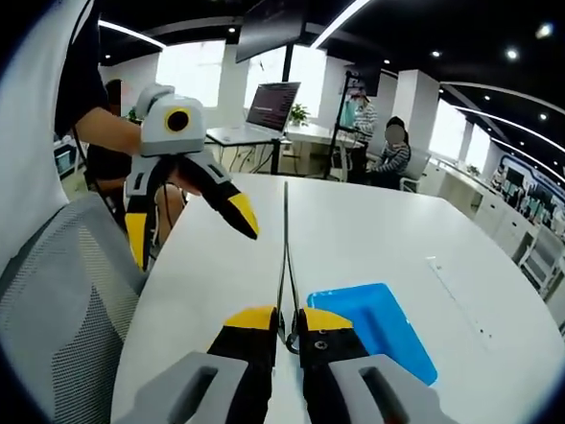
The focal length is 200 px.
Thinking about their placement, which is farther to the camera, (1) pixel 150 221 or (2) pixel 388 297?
(2) pixel 388 297

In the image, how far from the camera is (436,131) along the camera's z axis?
3473mm

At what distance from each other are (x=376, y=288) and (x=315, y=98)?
4.415 metres

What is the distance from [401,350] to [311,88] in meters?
4.536

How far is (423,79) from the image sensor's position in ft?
8.838

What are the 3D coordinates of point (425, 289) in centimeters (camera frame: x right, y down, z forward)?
(28.1, 15.2, 30.6)

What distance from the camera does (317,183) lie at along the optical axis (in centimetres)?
71.6

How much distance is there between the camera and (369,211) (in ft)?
1.891

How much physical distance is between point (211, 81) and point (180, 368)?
4776 mm

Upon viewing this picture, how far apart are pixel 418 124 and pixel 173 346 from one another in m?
4.644

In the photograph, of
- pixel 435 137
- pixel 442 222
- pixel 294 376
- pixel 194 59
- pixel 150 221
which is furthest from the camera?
pixel 435 137

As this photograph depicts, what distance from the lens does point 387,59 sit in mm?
2937

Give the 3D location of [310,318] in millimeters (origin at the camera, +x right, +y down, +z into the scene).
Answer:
(14, 55, 94)

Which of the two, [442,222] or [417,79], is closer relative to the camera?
[442,222]

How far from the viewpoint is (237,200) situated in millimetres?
199

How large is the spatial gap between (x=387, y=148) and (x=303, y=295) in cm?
214.9

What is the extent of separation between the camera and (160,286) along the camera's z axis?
255 mm

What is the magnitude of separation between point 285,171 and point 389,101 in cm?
307.8

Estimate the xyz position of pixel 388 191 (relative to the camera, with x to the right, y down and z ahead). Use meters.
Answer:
(0.453, -0.090, 0.778)

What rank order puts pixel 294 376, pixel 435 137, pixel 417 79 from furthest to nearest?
1. pixel 435 137
2. pixel 417 79
3. pixel 294 376

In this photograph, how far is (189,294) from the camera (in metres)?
0.256

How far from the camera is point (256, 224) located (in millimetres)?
194

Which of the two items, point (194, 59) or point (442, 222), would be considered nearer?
point (442, 222)
